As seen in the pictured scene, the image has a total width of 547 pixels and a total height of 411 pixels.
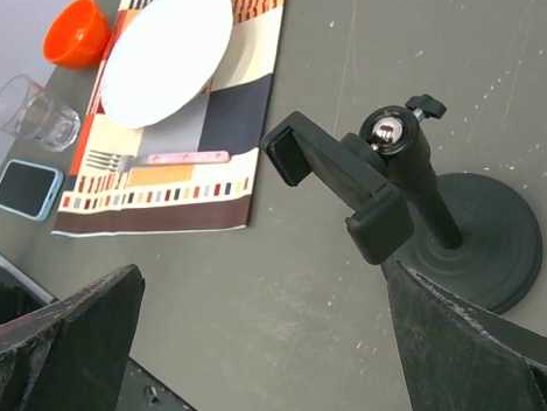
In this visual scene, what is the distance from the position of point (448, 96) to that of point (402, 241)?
0.812 ft

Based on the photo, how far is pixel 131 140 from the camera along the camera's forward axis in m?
0.584

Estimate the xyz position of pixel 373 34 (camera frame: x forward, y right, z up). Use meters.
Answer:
(0.455, 0.100, 0.170)

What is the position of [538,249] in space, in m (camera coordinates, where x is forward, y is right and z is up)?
(0.300, 0.176, -0.029)

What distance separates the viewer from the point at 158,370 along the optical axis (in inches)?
17.25

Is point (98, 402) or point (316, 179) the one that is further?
point (316, 179)

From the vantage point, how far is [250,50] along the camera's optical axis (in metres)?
0.535

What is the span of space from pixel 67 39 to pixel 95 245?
358 millimetres

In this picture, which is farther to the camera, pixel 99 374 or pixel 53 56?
pixel 53 56

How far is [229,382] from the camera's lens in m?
0.395

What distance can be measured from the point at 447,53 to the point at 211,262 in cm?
29.2

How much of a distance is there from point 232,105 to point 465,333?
17.95 inches

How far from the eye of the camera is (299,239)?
0.412 meters

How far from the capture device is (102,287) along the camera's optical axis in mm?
117

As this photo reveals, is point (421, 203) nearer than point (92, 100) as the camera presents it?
Yes

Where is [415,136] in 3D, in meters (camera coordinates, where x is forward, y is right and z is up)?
(0.197, 0.062, 0.030)

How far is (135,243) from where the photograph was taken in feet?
1.702

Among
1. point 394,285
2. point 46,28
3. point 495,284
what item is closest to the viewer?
point 394,285

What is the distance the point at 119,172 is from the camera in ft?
1.880

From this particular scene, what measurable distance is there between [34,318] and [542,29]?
415mm

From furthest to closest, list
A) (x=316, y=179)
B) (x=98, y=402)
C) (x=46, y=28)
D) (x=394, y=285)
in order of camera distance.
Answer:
1. (x=46, y=28)
2. (x=316, y=179)
3. (x=394, y=285)
4. (x=98, y=402)

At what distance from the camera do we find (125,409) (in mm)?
436

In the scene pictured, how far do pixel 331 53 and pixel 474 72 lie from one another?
0.485 ft
